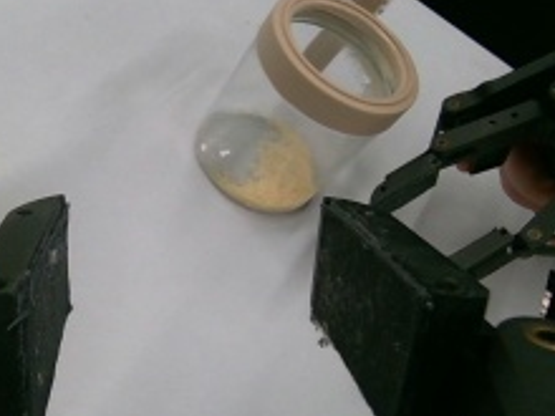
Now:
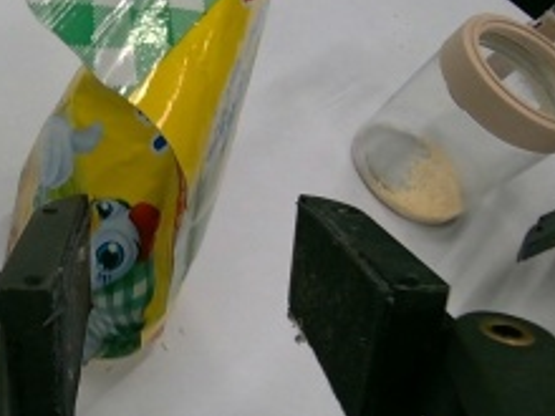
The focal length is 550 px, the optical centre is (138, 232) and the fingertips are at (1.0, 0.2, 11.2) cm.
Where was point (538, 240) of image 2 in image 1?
[383, 200]
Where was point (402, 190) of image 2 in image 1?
[249, 181]
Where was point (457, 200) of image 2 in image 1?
[310, 183]
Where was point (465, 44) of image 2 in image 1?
[277, 28]
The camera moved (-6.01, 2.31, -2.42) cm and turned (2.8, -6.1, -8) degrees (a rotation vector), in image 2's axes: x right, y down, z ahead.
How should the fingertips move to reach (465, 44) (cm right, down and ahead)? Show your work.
Same point in image 1: (277, 28)
Lens distortion: small
Without the rotation = (277, 28) rotated by (-2.8, 6.1, 8) degrees = (364, 77)
Shift in x = 364 - 465 = -101 px
Pixels from centre = 364 - 138 = 226 px
Depth = (focal length * move right - pixels from centre * move ahead) / shift = (550 * (-6.01) - 226 * (-2.42)) / (-101) = (-3305.5 - (-546.92)) / (-101) = -2758.58 / (-101) = 27.3 cm
Right of the camera: about 16.4 cm
Down from the camera: about -9.5 cm
Offset = (right, down, depth) - fingertips = (16.4, -9.5, 27.3) - (1.0, 0.2, 11.2) = (15.4, -9.7, 16.1) cm
Would the fingertips close on that exact spot? no
